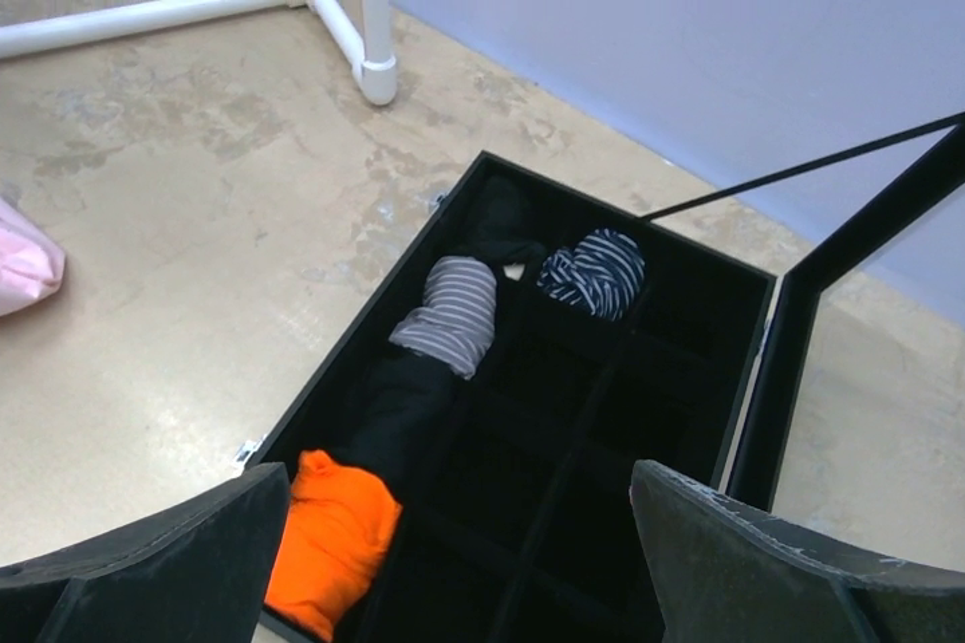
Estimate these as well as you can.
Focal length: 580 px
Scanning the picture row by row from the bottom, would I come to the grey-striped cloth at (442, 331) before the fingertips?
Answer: no
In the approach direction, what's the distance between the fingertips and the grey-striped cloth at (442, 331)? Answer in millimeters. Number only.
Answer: 205
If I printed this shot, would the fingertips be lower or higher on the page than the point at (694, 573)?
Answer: higher
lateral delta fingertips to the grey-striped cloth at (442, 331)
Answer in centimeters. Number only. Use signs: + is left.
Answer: 1.1
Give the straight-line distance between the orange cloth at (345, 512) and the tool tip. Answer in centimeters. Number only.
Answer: 20.4
